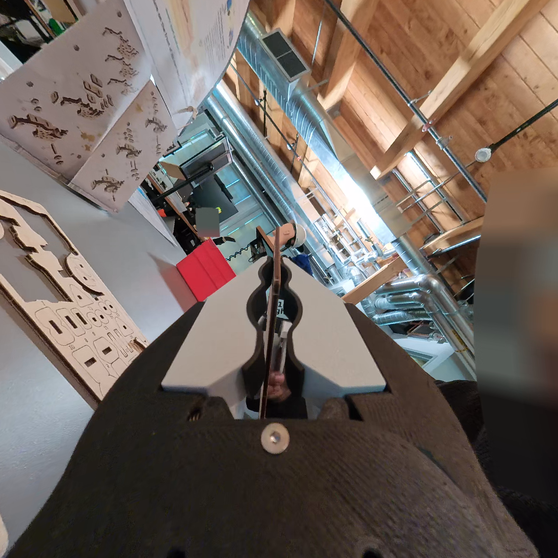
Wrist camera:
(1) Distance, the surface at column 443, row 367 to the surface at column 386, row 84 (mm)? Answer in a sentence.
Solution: The surface at column 443, row 367 and the surface at column 386, row 84 sit about 3460 millimeters from each other.
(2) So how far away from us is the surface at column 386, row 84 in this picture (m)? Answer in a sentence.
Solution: Seen from the camera, the surface at column 386, row 84 lies at a depth of 2.682 meters.
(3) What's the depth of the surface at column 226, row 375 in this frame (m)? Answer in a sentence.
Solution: From the lens, the surface at column 226, row 375 is about 0.067 meters away.
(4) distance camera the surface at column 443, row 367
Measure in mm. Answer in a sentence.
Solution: The surface at column 443, row 367 lies at roughly 2951 millimeters from the camera.
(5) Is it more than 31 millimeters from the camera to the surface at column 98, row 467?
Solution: yes
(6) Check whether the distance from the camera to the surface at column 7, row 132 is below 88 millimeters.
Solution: no
